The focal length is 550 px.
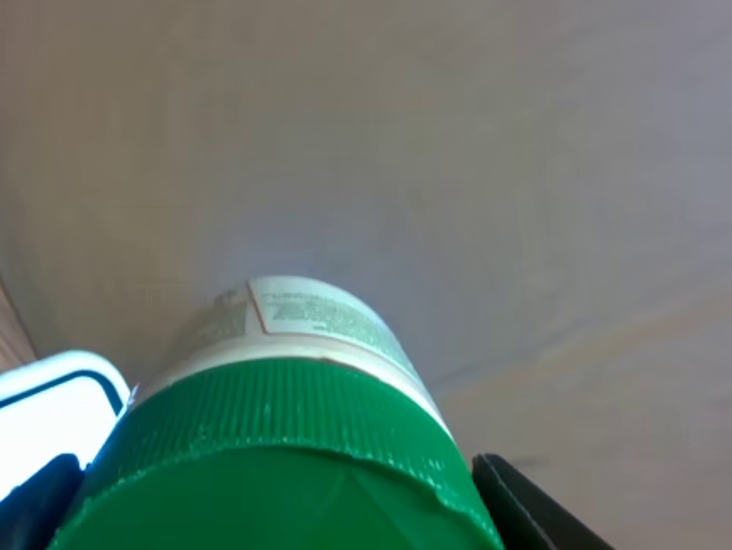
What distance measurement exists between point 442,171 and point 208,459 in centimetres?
20.1

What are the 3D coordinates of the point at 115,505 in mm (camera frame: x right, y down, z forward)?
(-28, 26, 58)

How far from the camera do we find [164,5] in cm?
27.5

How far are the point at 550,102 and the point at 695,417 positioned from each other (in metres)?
0.133

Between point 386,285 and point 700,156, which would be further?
point 386,285

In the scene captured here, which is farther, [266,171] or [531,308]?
[266,171]

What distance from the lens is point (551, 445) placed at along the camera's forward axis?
9.57 inches

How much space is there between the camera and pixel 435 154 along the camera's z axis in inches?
9.55

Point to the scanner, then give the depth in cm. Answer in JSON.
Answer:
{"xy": [10, 439], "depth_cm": 20.5}

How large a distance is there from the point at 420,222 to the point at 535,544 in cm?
18.5

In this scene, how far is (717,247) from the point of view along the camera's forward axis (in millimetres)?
218

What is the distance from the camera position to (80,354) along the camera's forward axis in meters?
0.248

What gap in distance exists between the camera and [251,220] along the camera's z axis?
0.901 ft

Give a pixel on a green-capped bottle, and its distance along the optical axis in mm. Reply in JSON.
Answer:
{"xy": [298, 327], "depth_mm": 88}

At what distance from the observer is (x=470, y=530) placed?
0.216 feet

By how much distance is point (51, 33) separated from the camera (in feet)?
0.986

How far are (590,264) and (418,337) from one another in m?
0.076

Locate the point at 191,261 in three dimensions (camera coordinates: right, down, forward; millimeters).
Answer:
(-95, -7, 289)

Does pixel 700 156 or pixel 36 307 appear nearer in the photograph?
pixel 700 156
